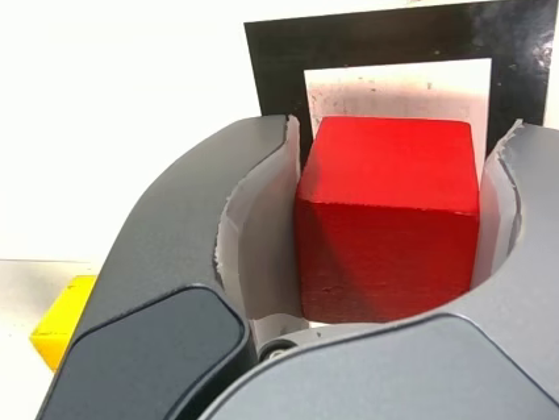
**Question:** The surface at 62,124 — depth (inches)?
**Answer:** About 8.2 in.

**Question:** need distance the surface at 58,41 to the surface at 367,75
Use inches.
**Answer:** About 4.5 in, straight-line.

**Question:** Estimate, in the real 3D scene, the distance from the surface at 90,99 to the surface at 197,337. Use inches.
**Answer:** About 6.1 in, straight-line.

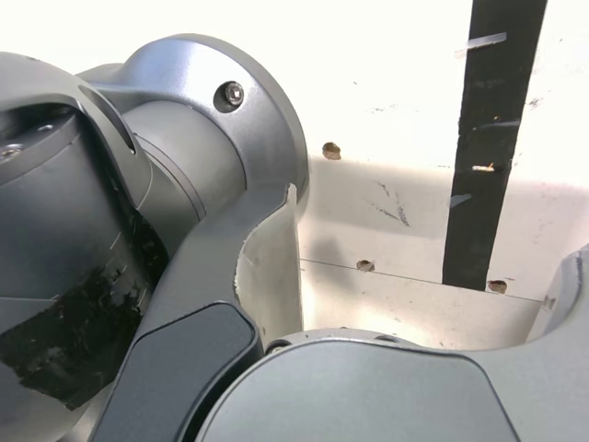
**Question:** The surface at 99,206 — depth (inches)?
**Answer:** About 3.8 in.

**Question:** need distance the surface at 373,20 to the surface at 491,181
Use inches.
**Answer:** About 3.1 in, straight-line.

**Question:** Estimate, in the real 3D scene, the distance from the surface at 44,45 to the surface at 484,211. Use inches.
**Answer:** About 9.6 in, straight-line.

